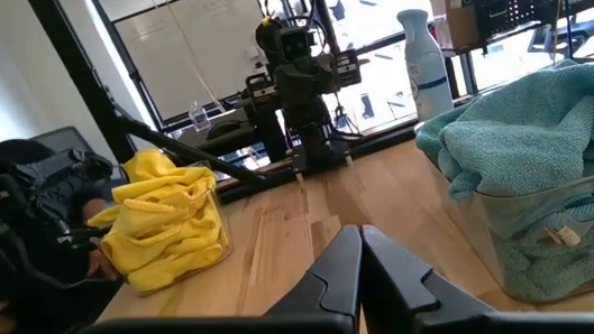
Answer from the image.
[request] Give the 3D distance separating point (556, 111) and point (238, 206).
[reply] Approximately 57.6 centimetres.
[request] Give the 3D distance separating point (189, 38) and point (308, 163).
[reply] Approximately 247.2 centimetres.
[request] Give the 3D distance separating point (305, 136) and point (186, 89).
[reply] Approximately 243.4 centimetres.
[request] Quick one: point (308, 163) nearer the lens than point (186, 89)?
[reply] yes
[request] Quick one: point (189, 38) nearer the lens than point (305, 136)?
[reply] no
[request] the depth at point (556, 111)?
[reply] Point (556, 111) sits about 27.7 centimetres away.
